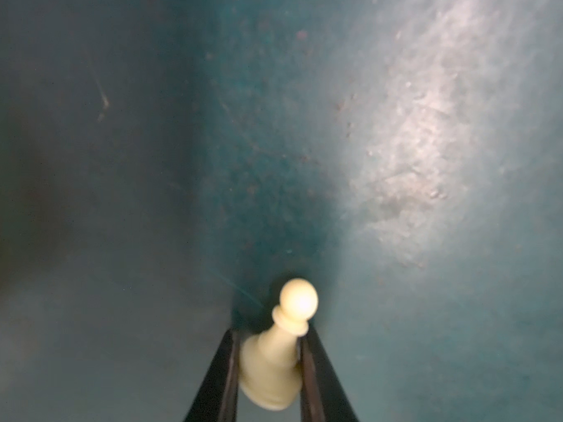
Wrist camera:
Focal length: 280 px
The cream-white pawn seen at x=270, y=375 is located 0.01 meters from the end effector's fingertips.
